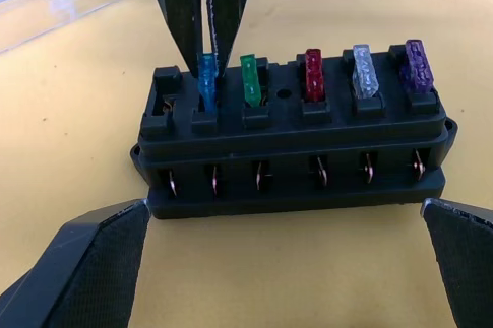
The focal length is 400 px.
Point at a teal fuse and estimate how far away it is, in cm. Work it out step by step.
Pixel: (208, 80)
Endpoints: (207, 53), (207, 112)
Apparent size = 112 - 53 = 59 px
True size ~ 1.9 cm
Depth = focal length * true size / apparent size = 400 * 1.9 / 59 = 12.9 cm
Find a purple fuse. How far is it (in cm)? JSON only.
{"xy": [417, 64], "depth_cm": 11.9}
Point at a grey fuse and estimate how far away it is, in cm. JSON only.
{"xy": [363, 68], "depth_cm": 12.0}
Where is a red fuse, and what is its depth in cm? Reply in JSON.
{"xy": [313, 74], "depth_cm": 12.1}
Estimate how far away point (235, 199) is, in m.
0.129
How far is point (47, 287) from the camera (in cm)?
6.1
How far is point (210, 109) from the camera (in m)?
0.123
